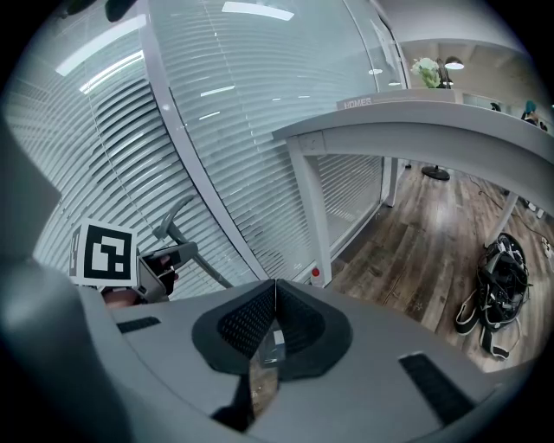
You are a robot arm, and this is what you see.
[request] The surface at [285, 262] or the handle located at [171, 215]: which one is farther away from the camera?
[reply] the surface at [285, 262]
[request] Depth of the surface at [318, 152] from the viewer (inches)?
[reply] 9.5 inches
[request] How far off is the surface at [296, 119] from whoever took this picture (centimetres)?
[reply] 33.5 centimetres
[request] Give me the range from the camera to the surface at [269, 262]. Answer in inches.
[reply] 18.8 inches
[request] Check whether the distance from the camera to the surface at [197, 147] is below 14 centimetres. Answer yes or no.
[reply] no
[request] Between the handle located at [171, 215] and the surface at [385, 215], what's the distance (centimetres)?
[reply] 123.8 centimetres
